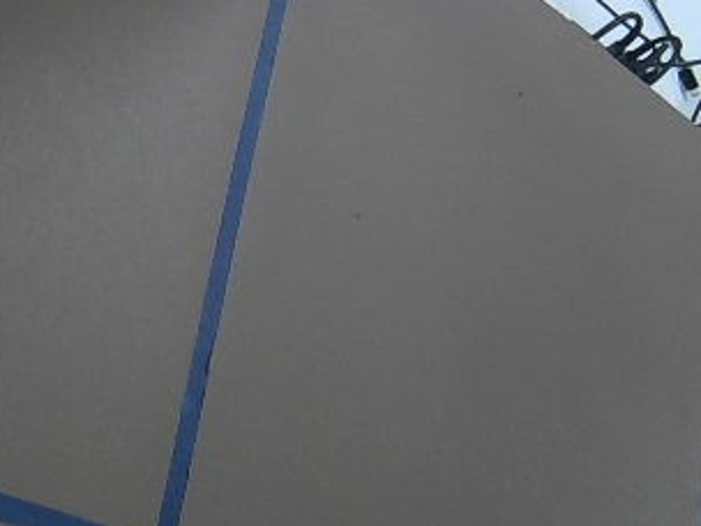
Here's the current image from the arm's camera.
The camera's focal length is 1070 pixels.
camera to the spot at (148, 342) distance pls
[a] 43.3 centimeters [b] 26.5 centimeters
a
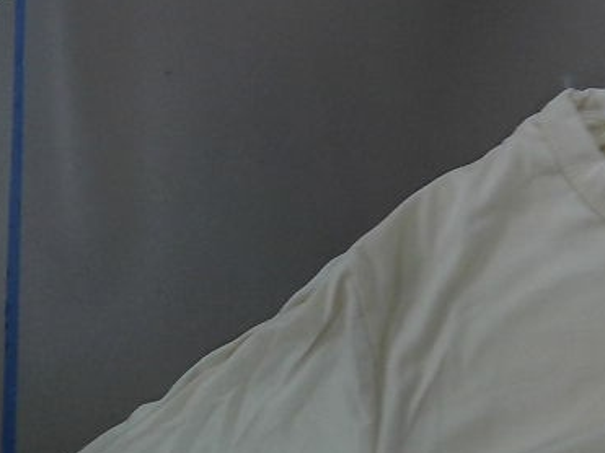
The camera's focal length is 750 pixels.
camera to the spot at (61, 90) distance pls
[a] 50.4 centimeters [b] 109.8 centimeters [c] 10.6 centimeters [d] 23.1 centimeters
a
